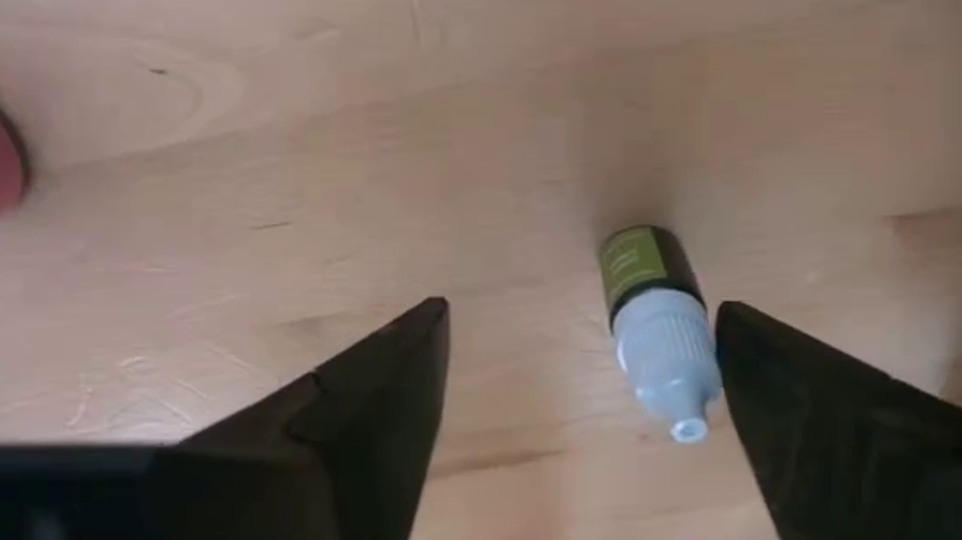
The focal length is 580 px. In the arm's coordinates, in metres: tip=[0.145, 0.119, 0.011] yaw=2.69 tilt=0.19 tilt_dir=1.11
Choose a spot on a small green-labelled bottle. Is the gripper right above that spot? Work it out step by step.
Small green-labelled bottle: pixel (654, 327)
Going straight down, the gripper lands at: (587, 288)
Gap right in the picture ≈ 0.010 m
Gap up in the picture ≈ 0.006 m (measured in the arm's xy plane; from this camera angle, the point appears below the landing spot)
Picture right, in the arm's axes = (cos(yaw), sin(yaw)) = (cos(2.69), sin(2.69)) = (-0.900, 0.436)
Picture up, in the arm's axes = (-sin(yaw), cos(yaw)) = (-0.436, -0.900)
Move = gap right × picture right + gap up × picture up = 0.010 × (-0.900, 0.436) + 0.006 × (-0.436, -0.900) = (-0.012, -0.001) m
Goal = tip + move = (0.145, 0.119) + (-0.012, -0.001) = (0.133, 0.118) m
Distance to move = √((-0.012)² + (-0.001)²) = 0.012 m
Lined up (within 0.02 m)? 0.012 < 0.02, so yes
